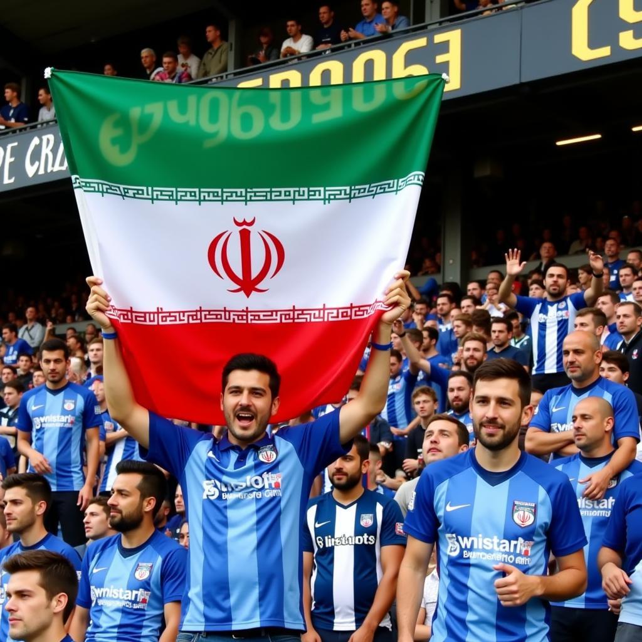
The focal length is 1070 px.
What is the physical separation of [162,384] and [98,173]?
107 cm

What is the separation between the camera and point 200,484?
4.63 m

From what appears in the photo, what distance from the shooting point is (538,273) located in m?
13.9

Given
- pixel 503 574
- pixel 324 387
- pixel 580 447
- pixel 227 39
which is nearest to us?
pixel 503 574

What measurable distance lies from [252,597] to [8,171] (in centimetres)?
1651

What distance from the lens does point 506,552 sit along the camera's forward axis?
4270 millimetres

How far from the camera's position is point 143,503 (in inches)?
244

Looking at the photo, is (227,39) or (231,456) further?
(227,39)

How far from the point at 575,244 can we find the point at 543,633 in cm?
1209

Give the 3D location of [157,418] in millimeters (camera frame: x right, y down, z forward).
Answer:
(-726, 434, 4758)

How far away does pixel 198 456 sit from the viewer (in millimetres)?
4691

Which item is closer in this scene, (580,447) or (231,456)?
(231,456)

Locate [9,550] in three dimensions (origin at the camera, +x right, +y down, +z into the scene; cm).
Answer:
(-210, 154, 721)

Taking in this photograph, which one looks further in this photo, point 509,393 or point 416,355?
point 416,355

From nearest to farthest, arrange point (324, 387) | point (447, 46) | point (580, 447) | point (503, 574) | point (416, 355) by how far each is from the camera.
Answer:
point (503, 574), point (324, 387), point (580, 447), point (416, 355), point (447, 46)

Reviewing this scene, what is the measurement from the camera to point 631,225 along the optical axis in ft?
50.0

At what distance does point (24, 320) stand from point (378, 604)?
720 inches

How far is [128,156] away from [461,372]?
4.17 m

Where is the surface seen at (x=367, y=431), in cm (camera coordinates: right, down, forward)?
(43, 102, 988)

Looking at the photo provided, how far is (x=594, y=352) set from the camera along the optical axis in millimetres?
6922

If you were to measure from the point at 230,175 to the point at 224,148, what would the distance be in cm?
14

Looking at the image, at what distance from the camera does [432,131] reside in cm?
525

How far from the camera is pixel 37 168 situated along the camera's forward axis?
19.0 meters
